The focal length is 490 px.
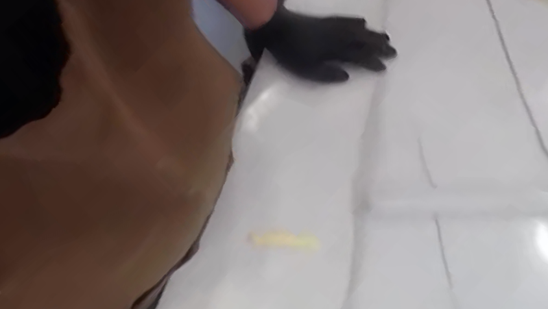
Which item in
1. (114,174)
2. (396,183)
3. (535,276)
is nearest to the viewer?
(114,174)

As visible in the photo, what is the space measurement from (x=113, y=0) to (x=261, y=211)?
38.7cm

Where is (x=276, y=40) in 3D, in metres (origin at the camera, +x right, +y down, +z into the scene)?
(0.003, -0.159, 0.697)

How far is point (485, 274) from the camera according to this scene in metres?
0.564

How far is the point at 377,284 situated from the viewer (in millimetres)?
577

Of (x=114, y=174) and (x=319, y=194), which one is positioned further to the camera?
(x=319, y=194)

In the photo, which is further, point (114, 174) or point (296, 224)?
point (296, 224)

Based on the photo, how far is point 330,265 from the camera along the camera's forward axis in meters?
0.583

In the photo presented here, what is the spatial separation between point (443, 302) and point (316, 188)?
18.9 cm

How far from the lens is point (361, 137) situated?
2.134 feet

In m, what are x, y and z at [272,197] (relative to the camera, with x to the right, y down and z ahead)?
(-0.003, 0.052, 0.597)

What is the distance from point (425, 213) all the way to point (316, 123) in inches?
6.86

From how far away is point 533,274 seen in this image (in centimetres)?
55.7

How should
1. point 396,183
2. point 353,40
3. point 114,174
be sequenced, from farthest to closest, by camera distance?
1. point 353,40
2. point 396,183
3. point 114,174

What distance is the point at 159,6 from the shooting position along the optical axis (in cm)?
27.9

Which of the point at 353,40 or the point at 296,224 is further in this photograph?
the point at 353,40

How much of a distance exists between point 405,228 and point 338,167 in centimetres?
10.7

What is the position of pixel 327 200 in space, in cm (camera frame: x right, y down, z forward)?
(6.4, 5.6, 60.5)

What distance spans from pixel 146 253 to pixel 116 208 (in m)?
0.111

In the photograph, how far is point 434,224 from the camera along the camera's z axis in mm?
597

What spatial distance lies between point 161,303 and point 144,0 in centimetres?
40.7

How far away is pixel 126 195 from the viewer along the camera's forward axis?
0.310 m

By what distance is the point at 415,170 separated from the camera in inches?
25.06
